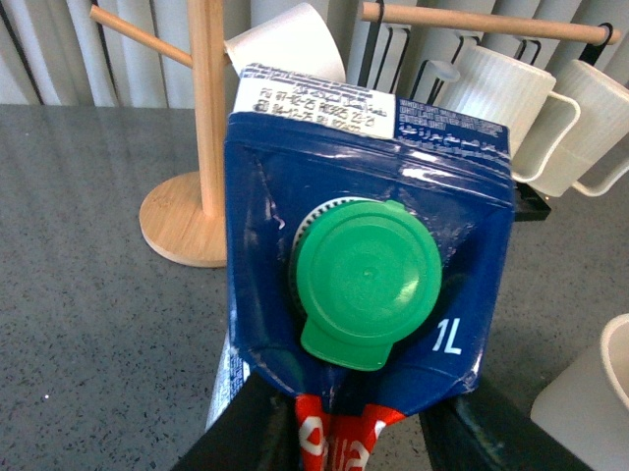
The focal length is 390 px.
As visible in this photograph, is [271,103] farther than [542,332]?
No

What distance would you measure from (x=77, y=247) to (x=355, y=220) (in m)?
0.310

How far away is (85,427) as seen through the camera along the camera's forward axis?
216 millimetres

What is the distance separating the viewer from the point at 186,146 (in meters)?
0.450

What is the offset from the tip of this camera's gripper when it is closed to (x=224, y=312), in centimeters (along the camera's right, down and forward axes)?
(-7.5, 3.1, 18.5)

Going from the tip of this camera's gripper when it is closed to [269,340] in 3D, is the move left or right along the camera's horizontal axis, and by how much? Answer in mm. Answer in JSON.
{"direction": "left", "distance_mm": 17}

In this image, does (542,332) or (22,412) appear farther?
(542,332)

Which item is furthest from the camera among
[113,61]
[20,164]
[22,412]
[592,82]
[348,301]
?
[113,61]

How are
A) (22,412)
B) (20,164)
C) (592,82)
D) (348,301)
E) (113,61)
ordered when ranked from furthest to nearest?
(113,61) > (20,164) > (592,82) > (22,412) > (348,301)

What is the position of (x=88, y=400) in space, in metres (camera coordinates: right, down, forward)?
(-0.131, 0.093, 0.226)

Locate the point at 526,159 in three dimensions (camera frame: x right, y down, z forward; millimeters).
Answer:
(186, -72, 343)

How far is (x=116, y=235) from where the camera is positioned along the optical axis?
329 mm

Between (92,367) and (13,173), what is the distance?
0.245 m

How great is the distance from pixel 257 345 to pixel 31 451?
212mm

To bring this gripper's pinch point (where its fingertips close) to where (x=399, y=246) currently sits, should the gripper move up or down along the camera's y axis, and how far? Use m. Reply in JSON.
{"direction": "up", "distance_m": 0.020}

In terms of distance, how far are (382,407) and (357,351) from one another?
0.011 meters

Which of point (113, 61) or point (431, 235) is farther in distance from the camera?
point (113, 61)

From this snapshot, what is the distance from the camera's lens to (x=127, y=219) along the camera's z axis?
346mm

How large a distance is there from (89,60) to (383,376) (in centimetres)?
51.7

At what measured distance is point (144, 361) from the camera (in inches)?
9.81

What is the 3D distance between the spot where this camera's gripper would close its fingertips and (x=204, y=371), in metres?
0.179

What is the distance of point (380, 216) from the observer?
0.074 metres

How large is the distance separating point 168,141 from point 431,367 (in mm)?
447

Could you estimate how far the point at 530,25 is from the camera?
32.9cm

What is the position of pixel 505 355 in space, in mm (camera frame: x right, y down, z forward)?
(143, 86, 292)

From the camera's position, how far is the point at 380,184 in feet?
0.263

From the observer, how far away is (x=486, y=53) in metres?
0.304
